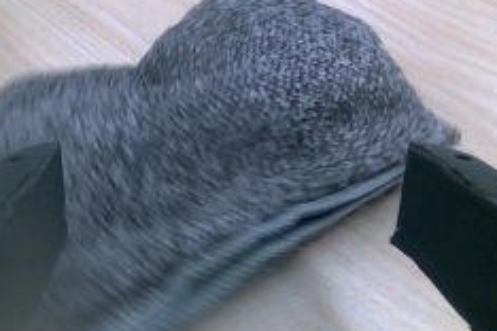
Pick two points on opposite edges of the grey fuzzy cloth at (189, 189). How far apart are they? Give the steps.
Physical span ≈ 8.3 cm
Opposite edges: (108, 68), (248, 278)
Span in pixels = sqrt((248 - 108)^2 + (278 - 68)^2) = 252 px
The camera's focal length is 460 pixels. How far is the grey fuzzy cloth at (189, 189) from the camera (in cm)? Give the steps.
Depth = focal length * physical span / span in pixels = 460 * 8.3 / 252 = 15.2 cm
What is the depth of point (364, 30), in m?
0.143
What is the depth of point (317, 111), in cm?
13.4
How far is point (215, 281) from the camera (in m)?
0.133
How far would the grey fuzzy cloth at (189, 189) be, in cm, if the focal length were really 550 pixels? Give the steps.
Depth = focal length * physical span / span in pixels = 550 * 8.3 / 252 = 18.1 cm
